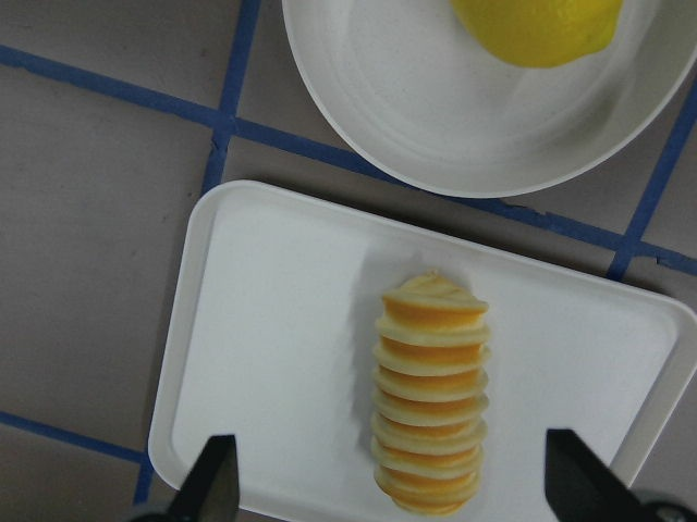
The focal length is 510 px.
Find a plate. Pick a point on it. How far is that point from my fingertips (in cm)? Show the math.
Where the fingertips would meet: pixel (387, 443), depth ≈ 16.0 cm
Plate: pixel (455, 122), depth ≈ 26.8 cm
Forward = object depth - fingertip depth = 26.8 - 16.0 = 10.8 cm
Right of the fingertips ≈ 4.4 cm
Down from the fingertips ≈ -13.1 cm
Total distance = sqrt(forward^2 + right^2 + down^2) = sqrt(10.8^2 + 4.4^2 + (-13.1)^2) = 17.5 cm
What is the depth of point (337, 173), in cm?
28.6
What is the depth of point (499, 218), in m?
0.29
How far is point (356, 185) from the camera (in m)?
0.29
